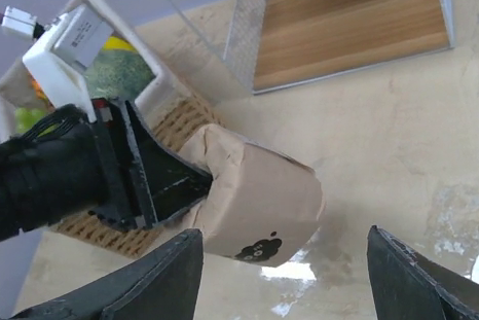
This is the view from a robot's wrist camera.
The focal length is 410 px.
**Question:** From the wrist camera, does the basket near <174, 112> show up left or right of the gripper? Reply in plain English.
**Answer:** With respect to the fingers, the basket near <174, 112> is located on the left.

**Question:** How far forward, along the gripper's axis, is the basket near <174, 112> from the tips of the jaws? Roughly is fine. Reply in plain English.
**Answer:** Along the gripper's pointing direction, the basket near <174, 112> lies ahead of the fingertips by 31 centimeters.

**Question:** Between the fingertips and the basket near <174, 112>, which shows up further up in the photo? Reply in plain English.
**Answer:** In the photo, the basket near <174, 112> appears further up.

